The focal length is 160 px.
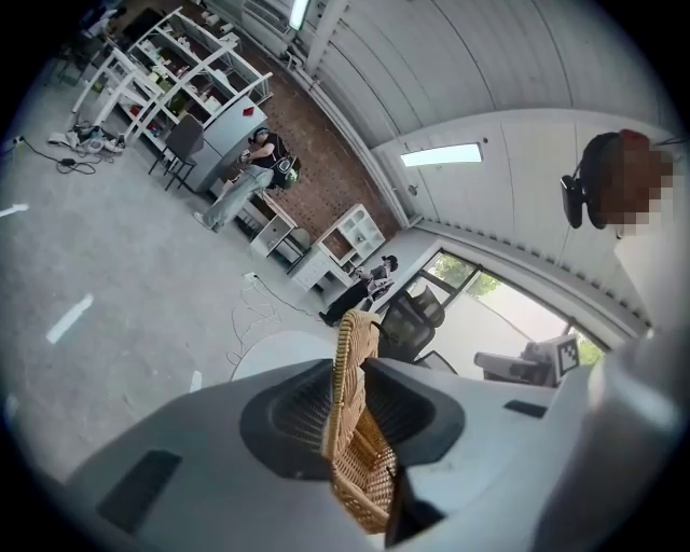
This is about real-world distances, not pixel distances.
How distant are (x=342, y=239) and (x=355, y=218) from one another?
56.8 cm

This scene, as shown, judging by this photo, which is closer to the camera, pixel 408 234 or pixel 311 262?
pixel 311 262

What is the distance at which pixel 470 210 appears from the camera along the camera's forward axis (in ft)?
7.044

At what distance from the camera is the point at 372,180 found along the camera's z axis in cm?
316.2

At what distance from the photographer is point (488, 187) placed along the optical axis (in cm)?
155.7

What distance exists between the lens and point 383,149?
2354 millimetres

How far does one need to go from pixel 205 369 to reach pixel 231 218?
8.449 ft

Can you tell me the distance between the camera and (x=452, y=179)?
198.5cm

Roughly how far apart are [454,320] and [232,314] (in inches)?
115.40

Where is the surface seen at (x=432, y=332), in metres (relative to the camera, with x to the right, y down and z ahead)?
(0.653, 0.404, 1.136)

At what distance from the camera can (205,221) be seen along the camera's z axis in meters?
1.493

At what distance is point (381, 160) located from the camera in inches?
114.83

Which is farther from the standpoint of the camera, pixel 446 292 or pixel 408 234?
pixel 408 234

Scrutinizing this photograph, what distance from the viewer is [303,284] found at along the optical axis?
2907 millimetres

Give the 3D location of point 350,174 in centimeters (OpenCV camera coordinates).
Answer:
(7.1, -213.6, 295.5)

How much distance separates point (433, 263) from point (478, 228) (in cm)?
113.7

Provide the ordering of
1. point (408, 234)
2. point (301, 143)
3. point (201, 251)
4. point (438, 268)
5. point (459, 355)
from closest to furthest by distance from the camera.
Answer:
1. point (201, 251)
2. point (459, 355)
3. point (301, 143)
4. point (438, 268)
5. point (408, 234)

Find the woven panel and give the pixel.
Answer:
(357, 431)
